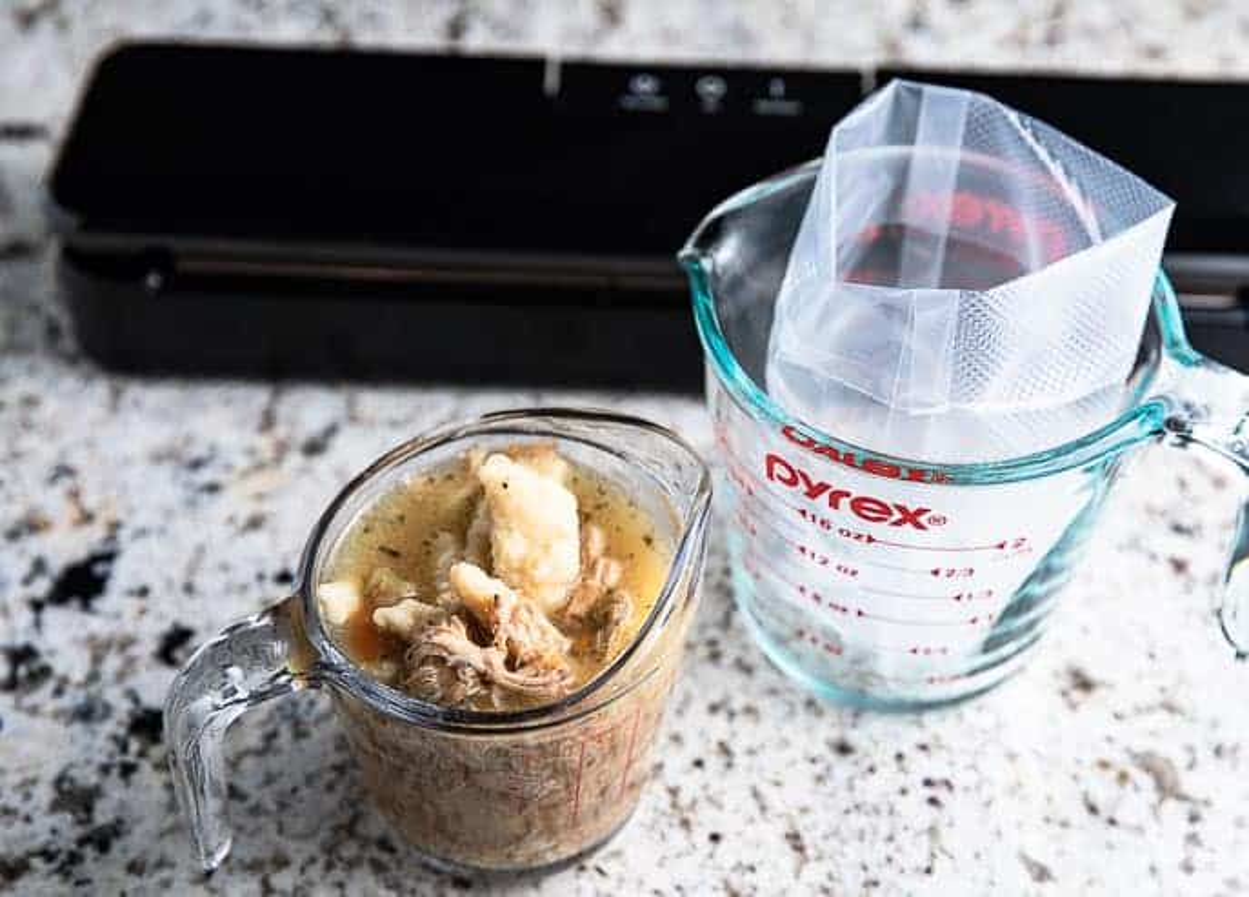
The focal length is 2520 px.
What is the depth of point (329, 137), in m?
0.74
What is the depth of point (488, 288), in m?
0.72
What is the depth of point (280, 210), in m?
0.72
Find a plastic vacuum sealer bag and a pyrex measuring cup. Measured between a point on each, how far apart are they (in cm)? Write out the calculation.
Plastic vacuum sealer bag: at (964, 281), depth ≈ 66.7 cm
Pyrex measuring cup: at (449, 748), depth ≈ 57.3 cm
Difference in the image plane ≈ 17.2 cm
Depth difference = 66.7 − 57.3 = 9.4 cm
Total distance = √(difference in the image plane² + depth difference²) = √(17.2² + 9.4²) = 19.6 cm
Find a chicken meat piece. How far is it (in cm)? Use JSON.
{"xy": [473, 668], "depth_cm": 56.8}
